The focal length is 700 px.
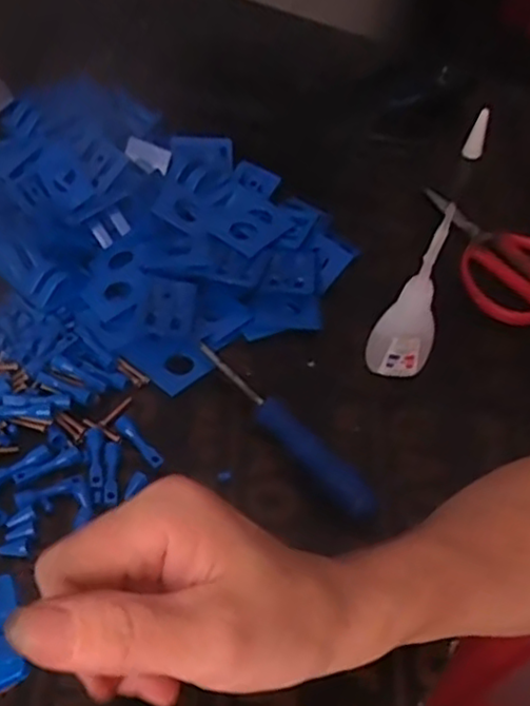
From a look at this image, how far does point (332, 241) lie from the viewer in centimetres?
49.8

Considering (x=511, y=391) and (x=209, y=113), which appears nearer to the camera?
(x=511, y=391)

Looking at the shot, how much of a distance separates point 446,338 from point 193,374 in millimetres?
157

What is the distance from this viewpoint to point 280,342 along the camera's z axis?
0.449m

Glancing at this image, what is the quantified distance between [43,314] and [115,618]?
0.296 meters

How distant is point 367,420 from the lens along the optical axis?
0.415m

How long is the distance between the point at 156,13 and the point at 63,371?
1.308 feet

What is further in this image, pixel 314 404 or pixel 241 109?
pixel 241 109

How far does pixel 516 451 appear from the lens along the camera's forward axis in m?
0.411

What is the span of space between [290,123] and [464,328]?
0.223 metres

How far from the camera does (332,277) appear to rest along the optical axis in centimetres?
49.1

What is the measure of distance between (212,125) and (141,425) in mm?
304

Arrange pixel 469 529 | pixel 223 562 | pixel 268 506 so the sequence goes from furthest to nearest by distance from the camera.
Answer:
pixel 268 506 > pixel 469 529 > pixel 223 562

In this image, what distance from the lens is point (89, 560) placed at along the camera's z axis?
7.83 inches

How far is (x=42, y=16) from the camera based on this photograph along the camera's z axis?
2.334ft

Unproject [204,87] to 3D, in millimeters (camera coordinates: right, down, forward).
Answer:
(-52, -204, 619)

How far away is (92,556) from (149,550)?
17mm

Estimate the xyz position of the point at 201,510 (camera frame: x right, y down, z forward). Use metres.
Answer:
(-0.020, 0.049, 0.210)

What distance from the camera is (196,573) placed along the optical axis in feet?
0.662

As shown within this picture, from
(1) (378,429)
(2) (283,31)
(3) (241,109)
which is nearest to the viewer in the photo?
(1) (378,429)

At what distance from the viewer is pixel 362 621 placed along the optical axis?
9.00 inches

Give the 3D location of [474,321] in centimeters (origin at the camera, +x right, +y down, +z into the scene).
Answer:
(13.0, -1.5, 47.2)

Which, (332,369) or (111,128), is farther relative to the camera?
(111,128)
